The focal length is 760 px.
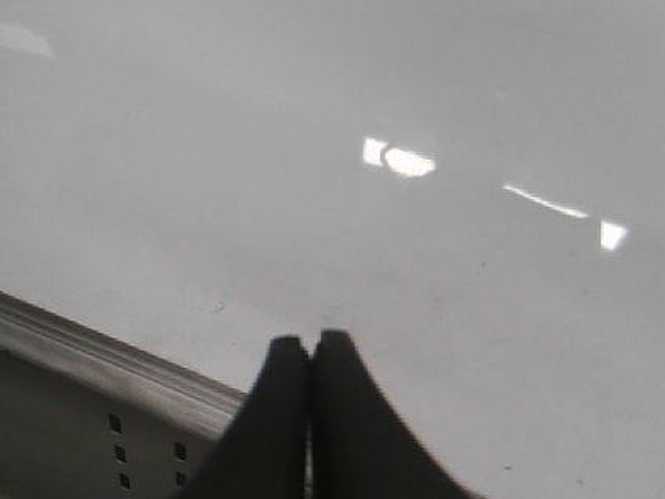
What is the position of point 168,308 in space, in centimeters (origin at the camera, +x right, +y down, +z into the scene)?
(-5.6, 2.0, 26.5)

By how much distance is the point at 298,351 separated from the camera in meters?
0.108

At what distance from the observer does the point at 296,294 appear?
0.257 meters

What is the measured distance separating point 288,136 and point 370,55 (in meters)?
0.037

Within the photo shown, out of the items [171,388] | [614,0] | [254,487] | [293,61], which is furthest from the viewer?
[171,388]

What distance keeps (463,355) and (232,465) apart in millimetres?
178

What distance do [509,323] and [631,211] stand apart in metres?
0.050

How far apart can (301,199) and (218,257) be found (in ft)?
0.115

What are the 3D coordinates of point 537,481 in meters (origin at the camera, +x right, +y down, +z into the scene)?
(0.065, 0.073, 0.254)

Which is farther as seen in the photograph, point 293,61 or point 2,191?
point 2,191

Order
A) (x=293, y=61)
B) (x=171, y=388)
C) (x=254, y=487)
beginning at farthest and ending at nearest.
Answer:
(x=171, y=388)
(x=293, y=61)
(x=254, y=487)

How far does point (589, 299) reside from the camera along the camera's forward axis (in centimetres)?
24.0

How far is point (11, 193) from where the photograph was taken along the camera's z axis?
0.878 ft

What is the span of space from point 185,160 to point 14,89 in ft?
0.215

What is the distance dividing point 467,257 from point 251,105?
0.279 feet

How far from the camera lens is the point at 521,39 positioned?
0.228 metres

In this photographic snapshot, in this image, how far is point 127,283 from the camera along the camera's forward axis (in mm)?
266

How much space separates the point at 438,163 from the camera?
0.787 ft

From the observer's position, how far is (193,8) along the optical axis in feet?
0.801

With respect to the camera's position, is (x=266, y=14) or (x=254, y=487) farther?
(x=266, y=14)

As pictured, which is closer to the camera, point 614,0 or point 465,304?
point 614,0

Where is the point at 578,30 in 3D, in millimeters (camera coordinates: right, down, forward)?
(73, -65, 225)

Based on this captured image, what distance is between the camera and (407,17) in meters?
0.233
